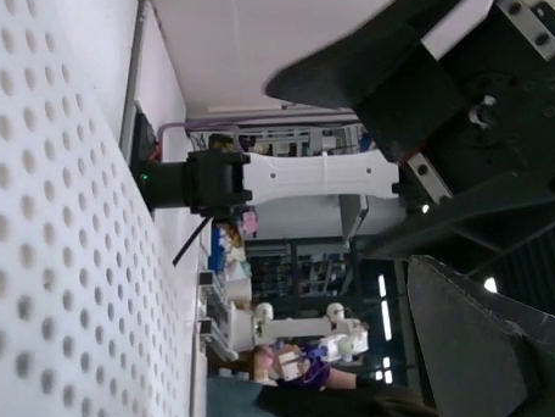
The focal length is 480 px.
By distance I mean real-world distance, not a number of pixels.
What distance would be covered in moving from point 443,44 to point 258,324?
2.846 ft

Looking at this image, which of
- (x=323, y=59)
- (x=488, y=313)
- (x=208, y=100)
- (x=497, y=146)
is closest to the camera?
(x=488, y=313)

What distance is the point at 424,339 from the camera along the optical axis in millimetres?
128

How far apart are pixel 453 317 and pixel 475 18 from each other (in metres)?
0.83

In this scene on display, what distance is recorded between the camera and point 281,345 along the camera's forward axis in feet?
4.36

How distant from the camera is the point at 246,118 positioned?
3.179 ft

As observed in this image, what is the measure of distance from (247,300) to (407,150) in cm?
109.2

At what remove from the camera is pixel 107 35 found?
1.803ft

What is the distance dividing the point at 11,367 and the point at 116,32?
575mm

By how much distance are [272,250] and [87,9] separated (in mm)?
5990

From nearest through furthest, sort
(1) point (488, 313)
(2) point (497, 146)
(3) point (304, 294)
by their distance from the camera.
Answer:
(1) point (488, 313), (2) point (497, 146), (3) point (304, 294)

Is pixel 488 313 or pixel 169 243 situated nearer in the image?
pixel 488 313

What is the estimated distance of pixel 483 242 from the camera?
20.2cm

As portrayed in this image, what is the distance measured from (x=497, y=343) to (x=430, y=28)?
0.18 metres

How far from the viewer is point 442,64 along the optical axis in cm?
24.4

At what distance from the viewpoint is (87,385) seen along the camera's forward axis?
0.12 meters

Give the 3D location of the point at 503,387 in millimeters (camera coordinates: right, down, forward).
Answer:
(39, 31, 81)

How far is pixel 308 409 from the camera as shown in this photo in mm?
1204

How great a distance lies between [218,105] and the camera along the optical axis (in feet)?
3.22

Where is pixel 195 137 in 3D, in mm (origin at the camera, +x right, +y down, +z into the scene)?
(-178, -154, 1036)

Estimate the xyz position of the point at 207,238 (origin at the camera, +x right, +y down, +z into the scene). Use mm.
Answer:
(-171, 73, 1167)

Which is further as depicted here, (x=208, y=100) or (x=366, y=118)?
(x=208, y=100)

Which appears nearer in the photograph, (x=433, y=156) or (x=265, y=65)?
(x=433, y=156)
